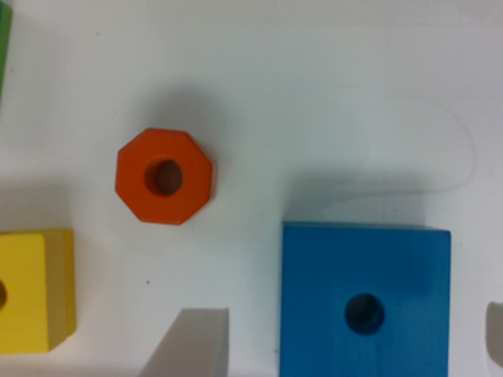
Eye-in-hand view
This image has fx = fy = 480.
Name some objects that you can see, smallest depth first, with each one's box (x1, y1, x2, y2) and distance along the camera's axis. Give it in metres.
- yellow block: [0, 229, 75, 355]; 0.199 m
- blue square block: [280, 223, 451, 377]; 0.220 m
- green block: [0, 2, 13, 101]; 0.225 m
- orange octagonal block: [116, 129, 212, 225]; 0.226 m

